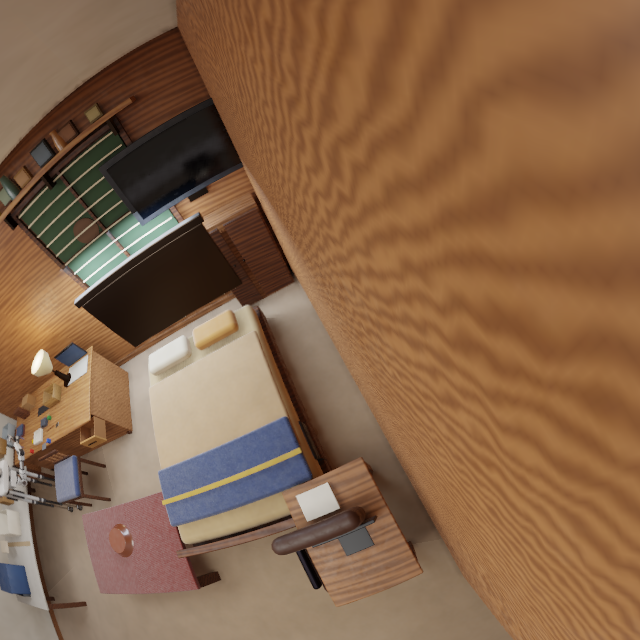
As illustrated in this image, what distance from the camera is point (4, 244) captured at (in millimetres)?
1639

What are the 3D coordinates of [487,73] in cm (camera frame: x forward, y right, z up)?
(8.3, 7.5, 11.0)

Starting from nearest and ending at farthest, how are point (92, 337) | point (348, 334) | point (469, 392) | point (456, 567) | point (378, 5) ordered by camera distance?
point (378, 5)
point (469, 392)
point (348, 334)
point (456, 567)
point (92, 337)

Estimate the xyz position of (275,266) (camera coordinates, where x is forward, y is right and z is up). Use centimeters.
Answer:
(317.7, -49.0, 59.0)

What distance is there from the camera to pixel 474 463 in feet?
1.204

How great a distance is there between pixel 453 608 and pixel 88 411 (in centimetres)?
393.5

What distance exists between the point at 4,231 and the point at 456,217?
11.649 ft

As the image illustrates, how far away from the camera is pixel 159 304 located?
2557 mm

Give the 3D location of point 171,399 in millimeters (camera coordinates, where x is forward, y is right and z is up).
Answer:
(2457, -1398, -748)

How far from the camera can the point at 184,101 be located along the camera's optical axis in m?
1.765

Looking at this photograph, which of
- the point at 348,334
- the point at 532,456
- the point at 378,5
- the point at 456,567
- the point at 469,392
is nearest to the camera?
the point at 378,5

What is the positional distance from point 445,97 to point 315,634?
3121 mm

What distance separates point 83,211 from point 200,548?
3.020m

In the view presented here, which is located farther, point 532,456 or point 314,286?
point 314,286

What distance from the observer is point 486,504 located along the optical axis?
378 mm

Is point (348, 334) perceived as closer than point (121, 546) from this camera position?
Yes

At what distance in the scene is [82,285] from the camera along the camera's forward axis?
2.423 metres

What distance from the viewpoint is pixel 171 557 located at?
1697 mm

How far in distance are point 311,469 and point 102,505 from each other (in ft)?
9.963

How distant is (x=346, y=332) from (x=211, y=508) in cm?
174.1

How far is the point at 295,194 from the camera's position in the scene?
0.712 m

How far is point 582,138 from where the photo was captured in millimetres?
63
